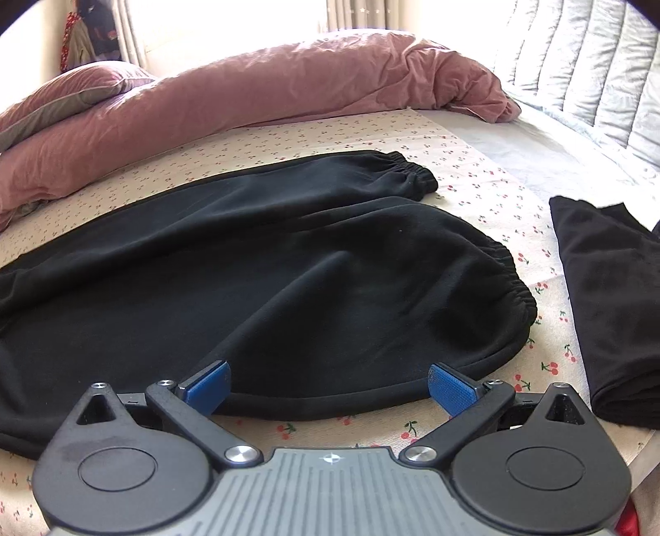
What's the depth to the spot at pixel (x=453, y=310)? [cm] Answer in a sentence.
The estimated depth of the spot at pixel (x=453, y=310) from the camera is 20.6 cm.

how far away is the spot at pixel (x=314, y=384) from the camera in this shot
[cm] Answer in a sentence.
The z-distance from the camera to the spot at pixel (x=314, y=384) is 19.2 cm.

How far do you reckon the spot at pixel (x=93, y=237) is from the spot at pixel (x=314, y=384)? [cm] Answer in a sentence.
The distance separating the spot at pixel (x=93, y=237) and the spot at pixel (x=314, y=384) is roughly 40.1 cm.

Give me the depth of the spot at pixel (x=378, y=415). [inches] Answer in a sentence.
The spot at pixel (x=378, y=415) is at a depth of 7.1 in.

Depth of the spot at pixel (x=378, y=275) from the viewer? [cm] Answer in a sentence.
The range from the camera to the spot at pixel (x=378, y=275) is 25.2 cm.

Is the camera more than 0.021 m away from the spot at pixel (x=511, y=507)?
yes

